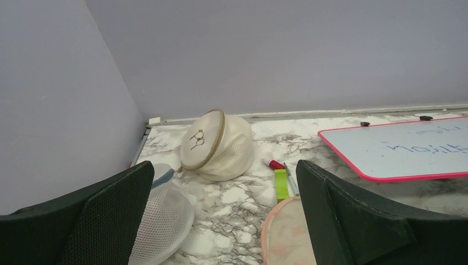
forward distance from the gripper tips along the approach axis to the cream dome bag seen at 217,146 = 217 mm
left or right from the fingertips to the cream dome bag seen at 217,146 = Left
